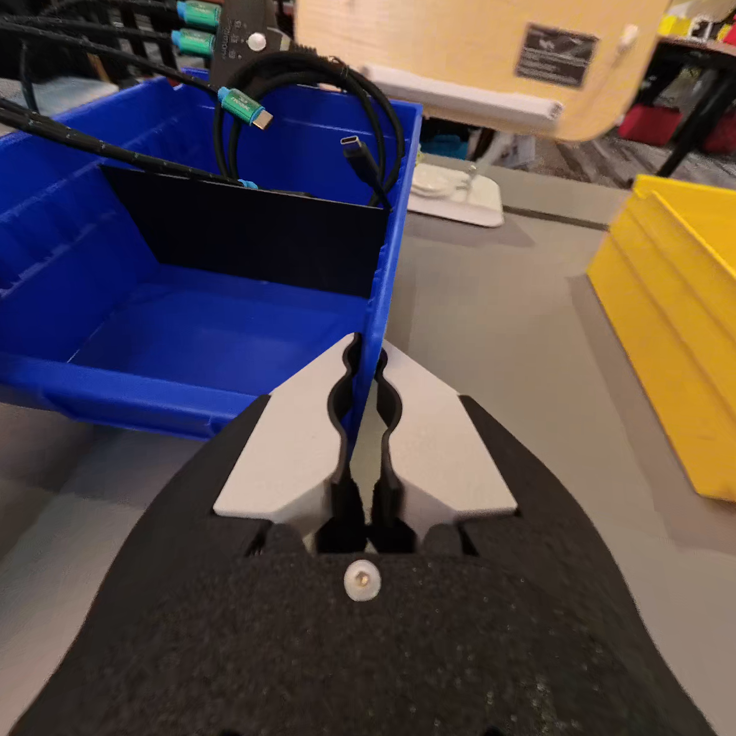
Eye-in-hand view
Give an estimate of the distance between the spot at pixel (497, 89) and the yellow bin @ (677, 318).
~0.278 metres
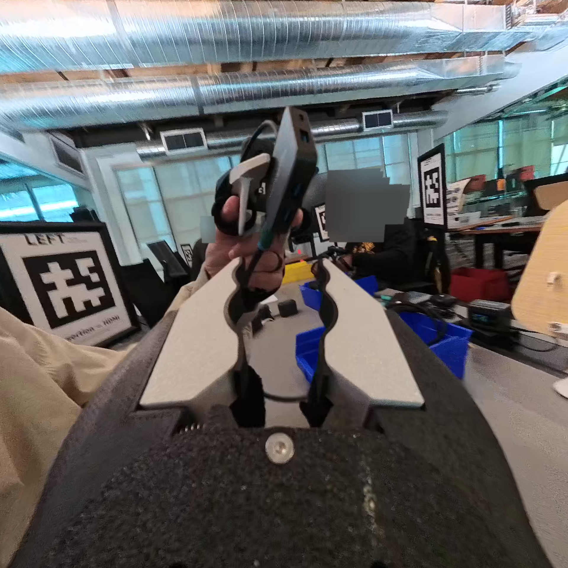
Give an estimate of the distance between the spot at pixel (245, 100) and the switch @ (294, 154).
~3.722 metres
